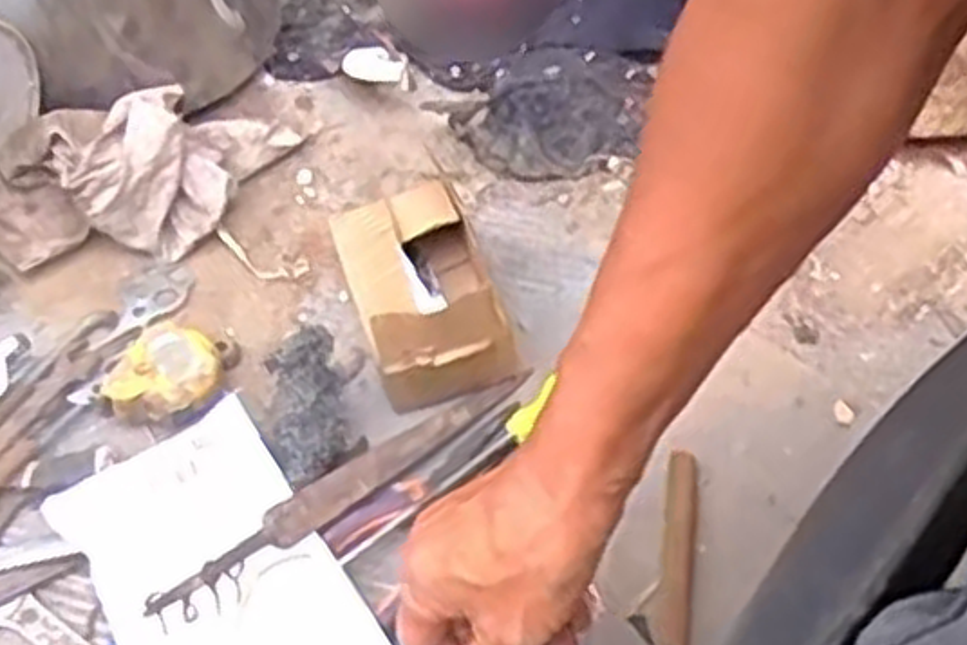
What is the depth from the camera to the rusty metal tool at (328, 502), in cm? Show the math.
Edge pixels: (159, 615), (525, 373)
True span across the view: about 24.4 cm
Span in pixels = sqrt((525 - 159)^2 + (615 - 373)^2) = 439 px
Focal length: about 1190 px
Distance = focal length * true span / span in pixels = 1190 * 24.4 / 439 = 66.1 cm
